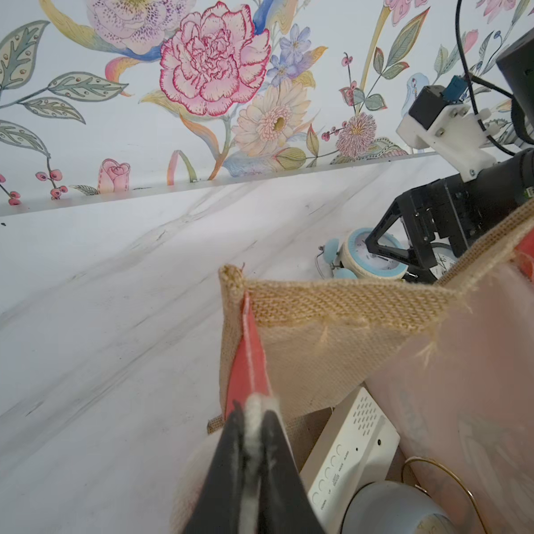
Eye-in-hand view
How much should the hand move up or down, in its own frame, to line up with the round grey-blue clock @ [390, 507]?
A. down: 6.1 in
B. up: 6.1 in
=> A
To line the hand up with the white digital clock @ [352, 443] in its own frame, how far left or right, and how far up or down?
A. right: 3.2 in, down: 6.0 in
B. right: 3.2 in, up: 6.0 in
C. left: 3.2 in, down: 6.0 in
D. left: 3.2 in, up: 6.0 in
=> A
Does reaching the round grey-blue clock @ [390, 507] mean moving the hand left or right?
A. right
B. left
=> A
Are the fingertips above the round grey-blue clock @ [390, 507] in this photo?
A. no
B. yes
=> B
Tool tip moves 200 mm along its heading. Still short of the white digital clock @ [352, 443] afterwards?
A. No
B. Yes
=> A
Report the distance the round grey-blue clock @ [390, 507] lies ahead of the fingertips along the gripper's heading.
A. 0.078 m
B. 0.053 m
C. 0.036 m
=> B
